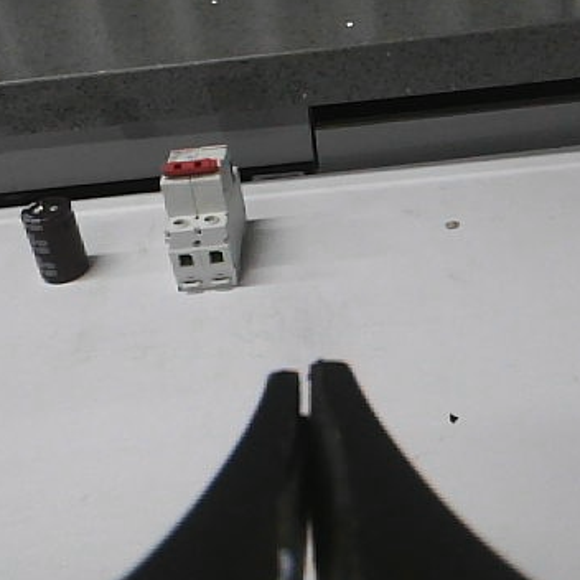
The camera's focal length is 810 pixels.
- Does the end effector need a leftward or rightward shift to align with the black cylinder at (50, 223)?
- left
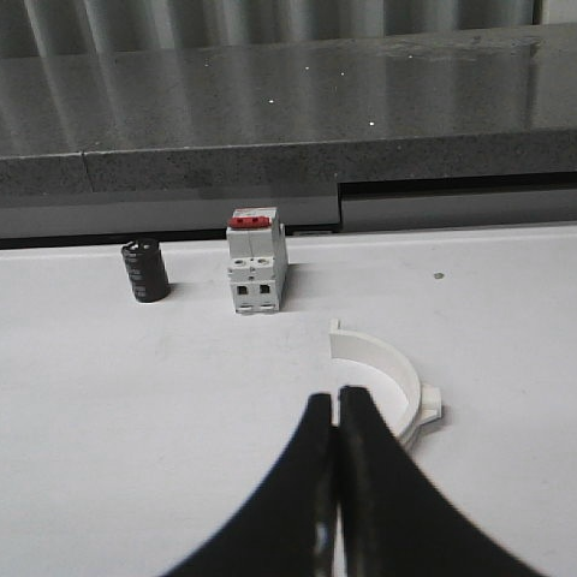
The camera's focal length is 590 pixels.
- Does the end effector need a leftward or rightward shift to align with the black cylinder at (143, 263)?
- left
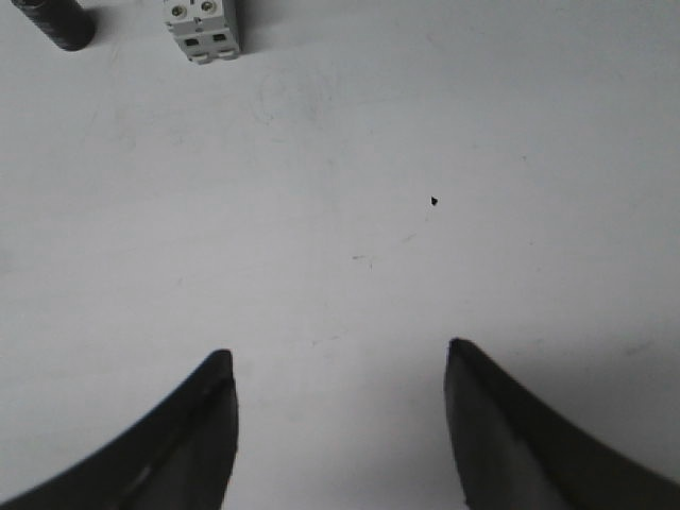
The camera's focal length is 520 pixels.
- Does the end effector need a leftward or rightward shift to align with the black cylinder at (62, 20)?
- left
